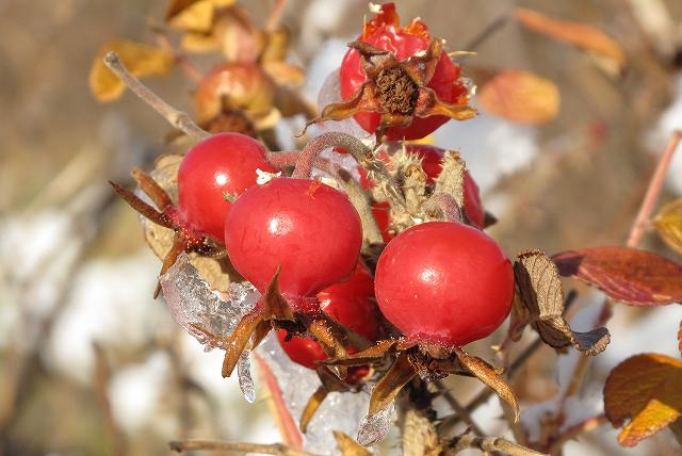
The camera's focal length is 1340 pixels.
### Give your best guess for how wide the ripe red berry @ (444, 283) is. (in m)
about 0.020 m

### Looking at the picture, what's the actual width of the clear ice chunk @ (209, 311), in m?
about 0.013 m

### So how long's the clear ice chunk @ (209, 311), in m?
about 0.026 m

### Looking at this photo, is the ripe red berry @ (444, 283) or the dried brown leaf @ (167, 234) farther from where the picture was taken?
the dried brown leaf

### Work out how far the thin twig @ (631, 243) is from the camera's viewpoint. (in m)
about 0.272 m

